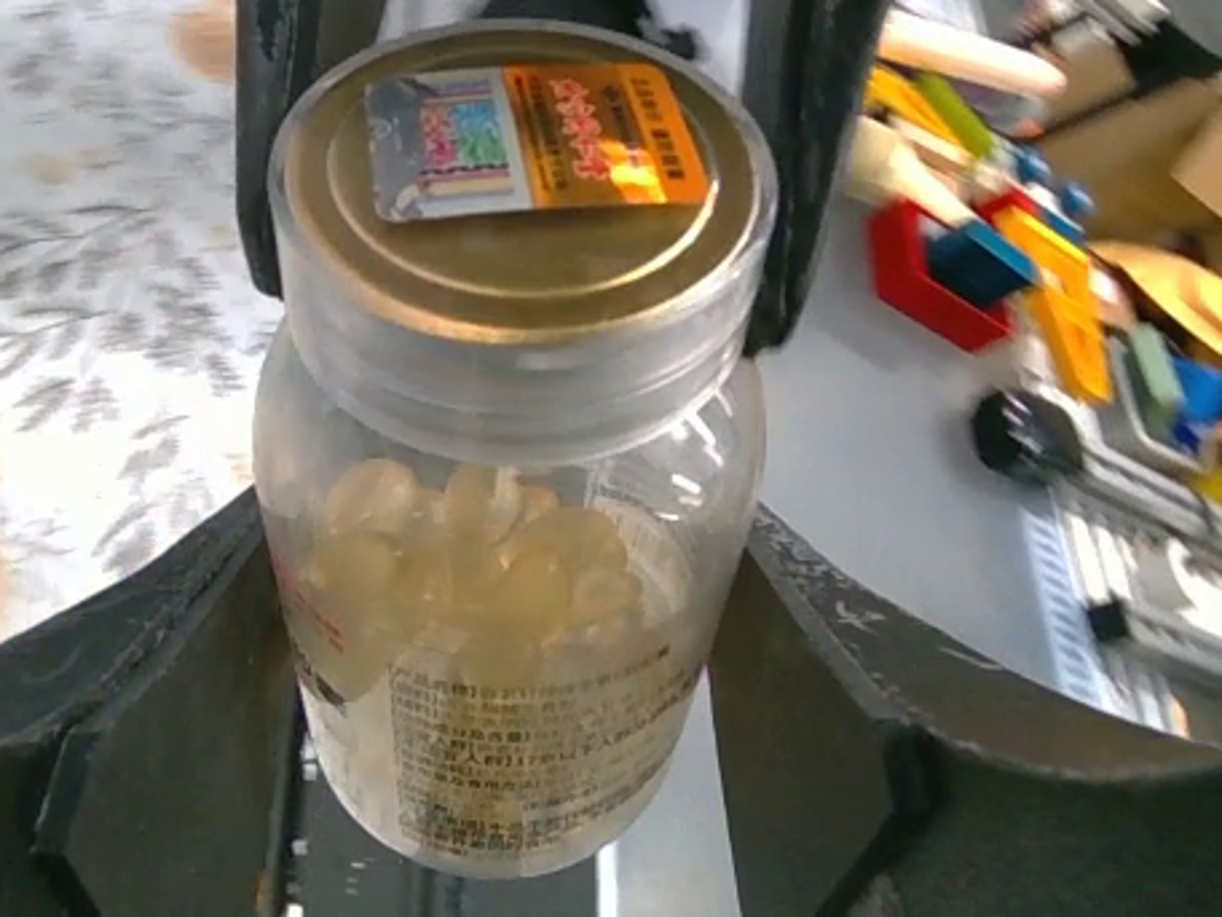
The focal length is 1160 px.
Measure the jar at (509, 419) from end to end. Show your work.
True size: about 9.2 cm
Edges: (489, 876), (527, 22)
Size in the image = sqrt((527 - 489)^2 + (876 - 22)^2) = 855 px
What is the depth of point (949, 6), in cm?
101.9
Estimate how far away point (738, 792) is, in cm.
11.8
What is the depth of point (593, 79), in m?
0.101
